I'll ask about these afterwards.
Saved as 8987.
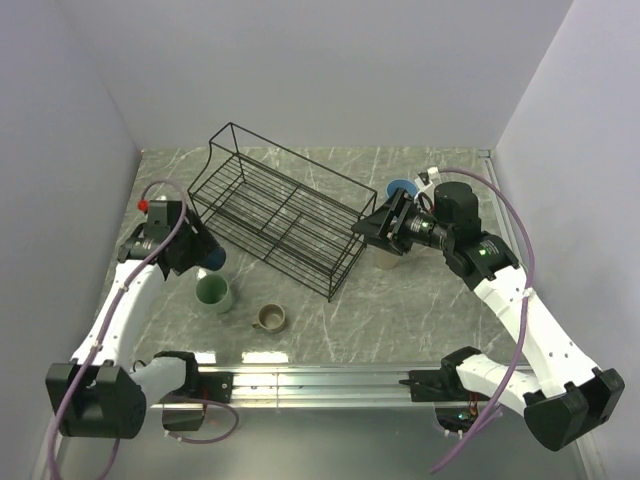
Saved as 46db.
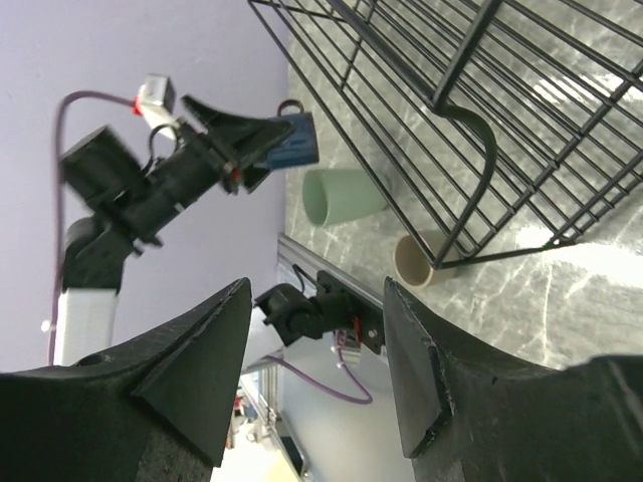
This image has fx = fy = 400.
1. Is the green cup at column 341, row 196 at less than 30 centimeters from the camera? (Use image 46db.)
no
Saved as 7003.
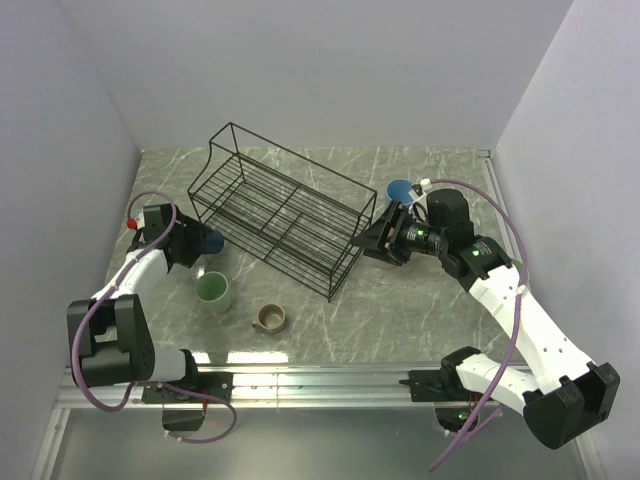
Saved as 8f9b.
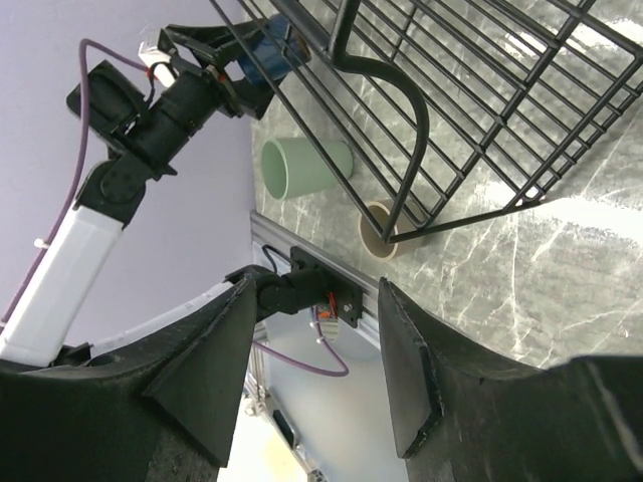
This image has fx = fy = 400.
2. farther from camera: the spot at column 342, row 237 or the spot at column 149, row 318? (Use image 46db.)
My answer is the spot at column 149, row 318.
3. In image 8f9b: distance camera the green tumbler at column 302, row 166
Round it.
Close to 47 centimeters.
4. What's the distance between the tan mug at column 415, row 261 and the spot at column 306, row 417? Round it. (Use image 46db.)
Somewhere around 57 centimeters.
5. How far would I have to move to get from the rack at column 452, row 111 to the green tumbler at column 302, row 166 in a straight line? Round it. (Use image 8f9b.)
Around 18 centimeters.
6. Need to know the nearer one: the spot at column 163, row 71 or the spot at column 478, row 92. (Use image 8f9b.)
That's the spot at column 478, row 92.
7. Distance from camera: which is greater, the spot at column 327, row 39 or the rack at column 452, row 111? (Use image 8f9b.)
The rack at column 452, row 111.
